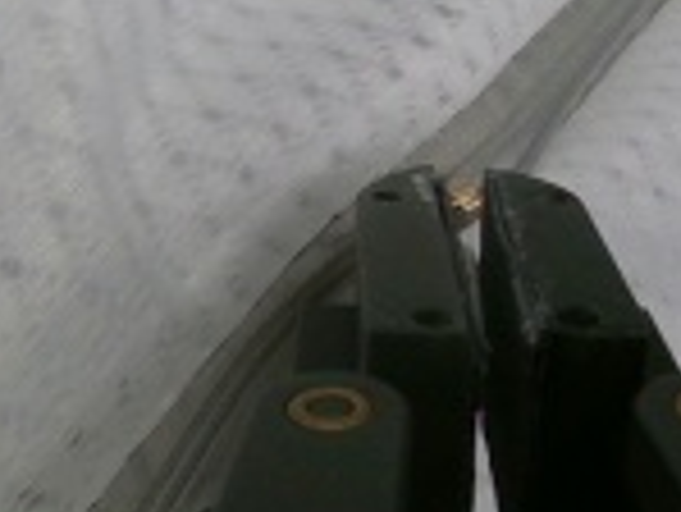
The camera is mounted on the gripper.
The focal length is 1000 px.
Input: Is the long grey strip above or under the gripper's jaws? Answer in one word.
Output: Under
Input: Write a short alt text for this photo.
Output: Close-up of dark gripper jaws at a grey strip on a pale textured surface.
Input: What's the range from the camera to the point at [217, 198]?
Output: 12.8 cm
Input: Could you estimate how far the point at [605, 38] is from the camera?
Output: 16.6 cm
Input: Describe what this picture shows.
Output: A dark two-jawed gripper is around a small shiny gold-coloured piece, with a long grey strip running diagonally across a white, speckled surface.
